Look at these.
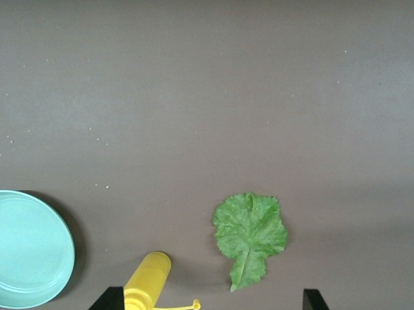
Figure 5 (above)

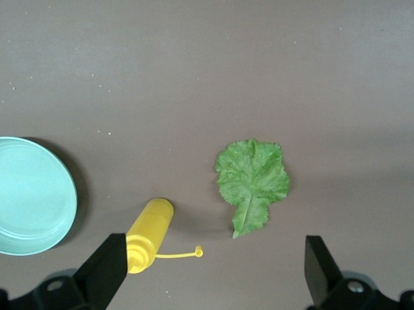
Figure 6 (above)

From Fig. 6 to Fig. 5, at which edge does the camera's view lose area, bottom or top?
Bottom.
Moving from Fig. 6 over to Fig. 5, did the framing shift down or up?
Up.
